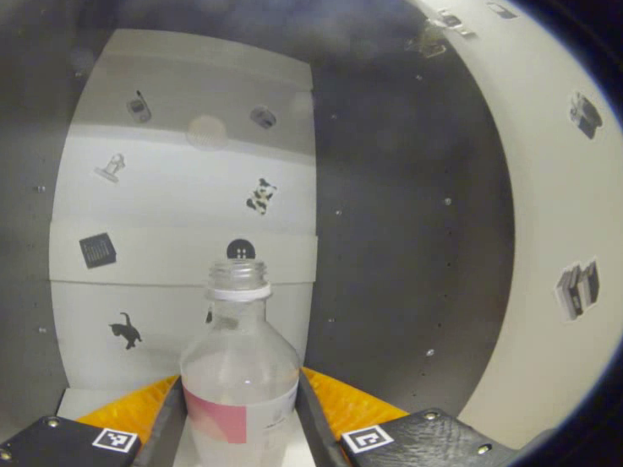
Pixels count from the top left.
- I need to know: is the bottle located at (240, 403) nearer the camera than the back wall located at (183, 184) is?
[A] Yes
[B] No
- [A] Yes
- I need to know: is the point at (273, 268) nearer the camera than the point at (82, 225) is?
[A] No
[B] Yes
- [A] No
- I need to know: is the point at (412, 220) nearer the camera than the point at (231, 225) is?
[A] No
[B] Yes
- [B] Yes
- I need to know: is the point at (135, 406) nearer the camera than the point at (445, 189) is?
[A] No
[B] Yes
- [B] Yes
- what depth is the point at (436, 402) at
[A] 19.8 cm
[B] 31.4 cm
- [A] 19.8 cm
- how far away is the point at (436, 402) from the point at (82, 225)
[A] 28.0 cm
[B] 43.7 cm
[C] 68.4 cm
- [B] 43.7 cm
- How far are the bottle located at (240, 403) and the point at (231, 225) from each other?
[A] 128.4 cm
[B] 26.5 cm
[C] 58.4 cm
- [B] 26.5 cm
